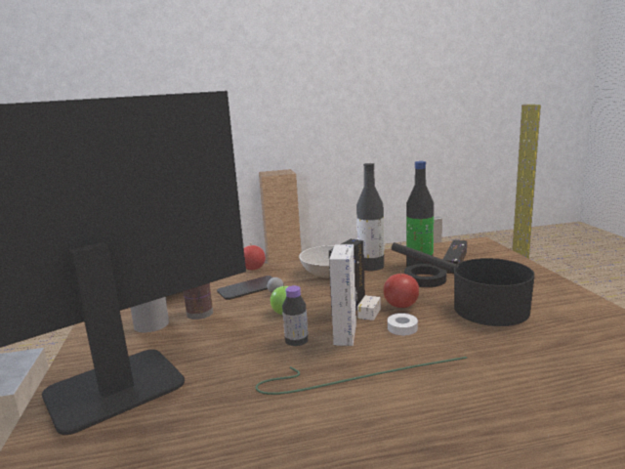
The box located at (369, 308) lies at roughly 1.1 metres from the camera.
The spot at pixel (172, 314) lies at roughly 1.2 metres from the camera.
Of the pot located at (485, 297) and the phone located at (244, 287), the one sitting further away is the phone.
The z-distance from the camera to the spot at pixel (372, 185) is 1.3 metres.
The camera is separated from the spot at pixel (306, 257) by 1.4 metres.
Depth-wise, of the spot at pixel (319, 263) and the spot at pixel (111, 208), the nearer is the spot at pixel (111, 208).
The spot at pixel (316, 282) lies at roughly 1.3 metres from the camera.
